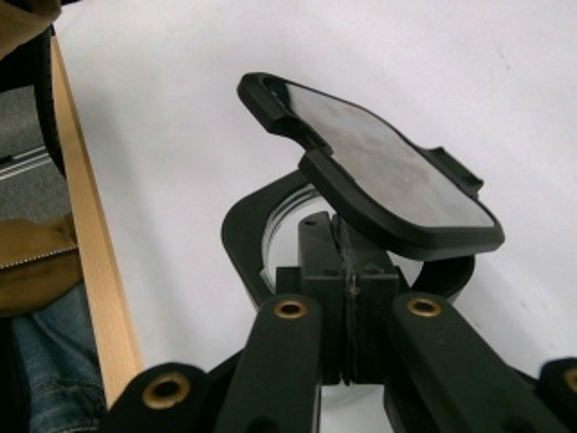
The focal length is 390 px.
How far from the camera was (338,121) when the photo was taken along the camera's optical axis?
144mm

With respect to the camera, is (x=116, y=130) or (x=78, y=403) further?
(x=116, y=130)

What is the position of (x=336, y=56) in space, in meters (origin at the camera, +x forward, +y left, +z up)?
(0.332, -0.041, 0.136)

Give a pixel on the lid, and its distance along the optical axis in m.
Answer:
[386, 172], 0.130 m

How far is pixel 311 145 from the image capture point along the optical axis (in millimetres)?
122

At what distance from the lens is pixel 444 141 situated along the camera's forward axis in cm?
26.4

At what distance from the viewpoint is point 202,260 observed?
23.7 centimetres

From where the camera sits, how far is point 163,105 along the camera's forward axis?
1.058ft

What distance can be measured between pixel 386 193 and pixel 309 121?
0.039 meters

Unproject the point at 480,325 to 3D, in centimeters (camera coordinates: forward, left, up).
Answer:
(19.3, -9.7, -5.5)

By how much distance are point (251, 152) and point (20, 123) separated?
89.4 centimetres

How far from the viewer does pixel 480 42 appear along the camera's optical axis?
31.9cm

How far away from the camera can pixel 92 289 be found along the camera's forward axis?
24.5 centimetres

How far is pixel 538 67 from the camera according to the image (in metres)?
0.292

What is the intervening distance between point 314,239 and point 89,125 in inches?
11.37

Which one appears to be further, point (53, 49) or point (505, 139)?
point (53, 49)

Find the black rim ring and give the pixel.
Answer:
(246,244)

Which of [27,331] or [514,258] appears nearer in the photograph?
[514,258]

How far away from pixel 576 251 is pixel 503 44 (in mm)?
193
